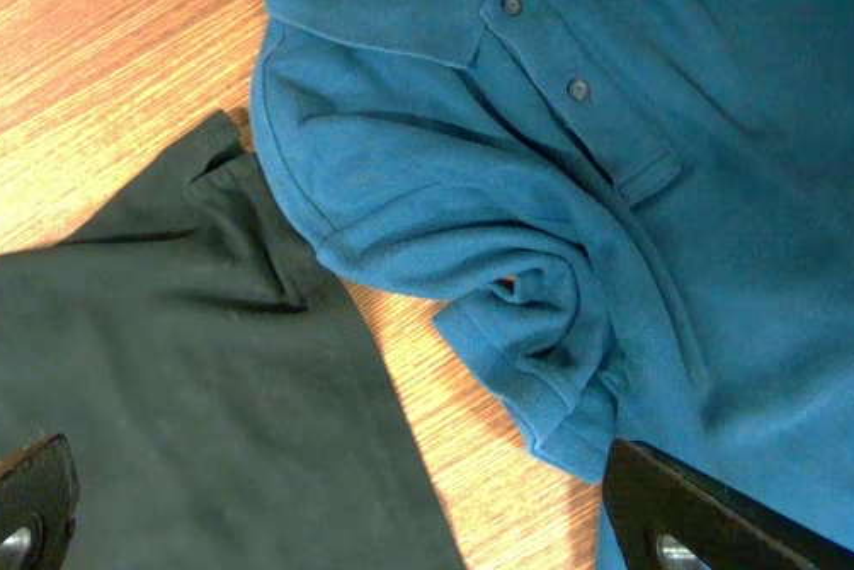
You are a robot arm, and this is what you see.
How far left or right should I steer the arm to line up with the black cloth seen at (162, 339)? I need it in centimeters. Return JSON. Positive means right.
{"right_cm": -10.7}
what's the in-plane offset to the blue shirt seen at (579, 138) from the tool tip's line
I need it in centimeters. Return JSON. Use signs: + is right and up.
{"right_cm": 12.2, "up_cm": 0.8}
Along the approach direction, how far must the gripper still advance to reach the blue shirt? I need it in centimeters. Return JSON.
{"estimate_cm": 22.9}
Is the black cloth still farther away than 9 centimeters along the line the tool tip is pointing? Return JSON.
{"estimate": true}
